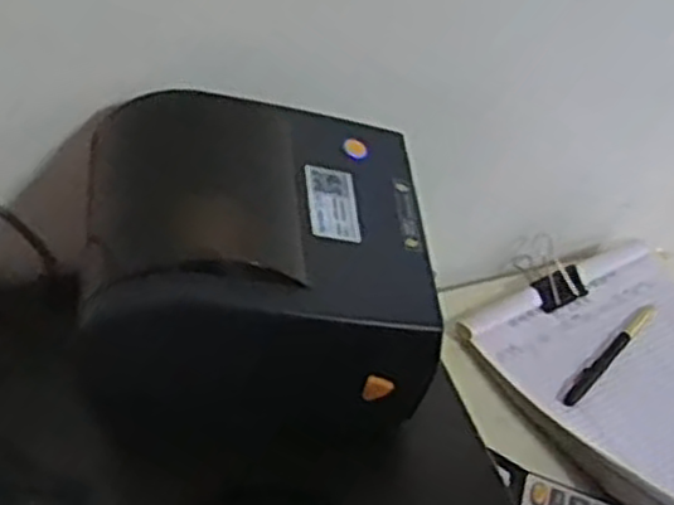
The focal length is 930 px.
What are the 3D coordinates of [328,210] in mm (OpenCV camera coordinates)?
(-5, -25, 554)

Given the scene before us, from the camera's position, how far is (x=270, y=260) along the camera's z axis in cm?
57.6

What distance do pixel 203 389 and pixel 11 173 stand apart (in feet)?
0.646

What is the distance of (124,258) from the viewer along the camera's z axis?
571 millimetres

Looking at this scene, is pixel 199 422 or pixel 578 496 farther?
pixel 578 496

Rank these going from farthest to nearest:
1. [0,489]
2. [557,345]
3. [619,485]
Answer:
[557,345]
[619,485]
[0,489]

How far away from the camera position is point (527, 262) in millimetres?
902

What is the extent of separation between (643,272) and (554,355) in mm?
143

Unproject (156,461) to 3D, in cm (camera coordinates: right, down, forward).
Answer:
(-11.4, 13.2, 58.1)

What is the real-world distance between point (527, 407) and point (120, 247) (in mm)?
387

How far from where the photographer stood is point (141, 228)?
0.574 metres

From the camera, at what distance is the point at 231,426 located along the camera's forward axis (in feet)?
1.943

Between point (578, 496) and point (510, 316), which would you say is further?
point (510, 316)

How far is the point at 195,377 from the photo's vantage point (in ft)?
1.959

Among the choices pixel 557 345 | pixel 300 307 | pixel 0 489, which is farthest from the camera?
pixel 557 345

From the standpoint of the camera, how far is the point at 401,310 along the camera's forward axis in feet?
1.739

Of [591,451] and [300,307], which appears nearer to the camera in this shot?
[300,307]

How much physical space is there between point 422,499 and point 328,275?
0.548 feet

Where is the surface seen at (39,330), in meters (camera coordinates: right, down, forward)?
(-0.207, 0.054, 0.638)

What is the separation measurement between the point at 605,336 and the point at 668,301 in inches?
3.02

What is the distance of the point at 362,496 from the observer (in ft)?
1.909

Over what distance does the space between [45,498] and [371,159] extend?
29.2cm

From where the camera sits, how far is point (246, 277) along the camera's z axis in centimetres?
50.4
